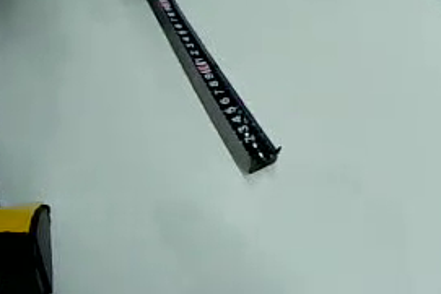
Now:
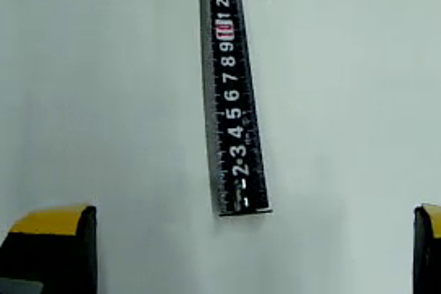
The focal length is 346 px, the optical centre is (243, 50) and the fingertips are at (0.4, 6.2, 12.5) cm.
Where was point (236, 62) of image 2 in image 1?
[219, 83]
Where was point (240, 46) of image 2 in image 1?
[217, 74]
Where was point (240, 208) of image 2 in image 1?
[260, 163]
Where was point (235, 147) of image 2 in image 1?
[240, 127]
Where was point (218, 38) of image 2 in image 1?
[202, 72]
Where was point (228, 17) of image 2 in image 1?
[202, 60]
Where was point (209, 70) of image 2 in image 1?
[204, 90]
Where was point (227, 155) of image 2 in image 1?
[238, 132]
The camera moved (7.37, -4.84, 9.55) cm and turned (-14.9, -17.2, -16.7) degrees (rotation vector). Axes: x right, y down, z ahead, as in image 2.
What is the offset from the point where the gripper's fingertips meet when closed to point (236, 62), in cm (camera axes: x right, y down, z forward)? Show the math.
In image 1: (219, 83)
Lens distortion: small
With the camera's turn undone = (219, 83) rotated by (14.9, 17.2, 16.7) degrees = (328, 0)
Parallax in x = 328 − 236 = 92 px
Pixels from centre = 328 − 243 = 85 px
Depth = (focal length × move right − pixels from centre × move ahead) / parallax = (346 × 7.37 − 85 × 9.55) / 92 = (2550.02 − 811.75) / 92 = 1738.27 / 92 = 18.9 cm
Right of the camera = (x − centre x) × depth / focal length = (236 − 243) × 18.9 / 346 = -0.4 cm
Down from the camera = (y − centre y) × depth / focal length = (62 − 50) × 18.9 / 346 = 0.7 cm
Offset = (right, down, depth) − fingertips = (-0.4, 0.7, 18.9) − (0.4, 6.2, 12.5) = (-0.8, -5.5, 6.4) cm
Between the fingers? no
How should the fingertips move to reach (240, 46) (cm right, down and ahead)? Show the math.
In image 1: (217, 74)
Lens distortion: small
With the camera's turn undone = (217, 74) rotated by (14.9, 17.2, 16.7) degrees = (329, -10)
Parallax in x = 329 − 240 = 89 px
Pixels from centre = 329 − 243 = 86 px
Depth = (focal length × move right − pixels from centre × move ahead) / parallax = (346 × 7.37 − 86 × 9.55) / 89 = (2550.02 − 821.3) / 89 = 1728.72 / 89 = 19.4 cm
Right of the camera = (x − centre x) × depth / focal length = (240 − 243) × 19.4 / 346 = -0.2 cm
Down from the camera = (y − centre y) × depth / focal length = (46 − 50) × 19.4 / 346 = -0.2 cm
Offset = (right, down, depth) − fingertips = (-0.2, -0.2, 19.4) − (0.4, 6.2, 12.5) = (-0.6, -6.4, 6.9) cm
Between the fingers? no
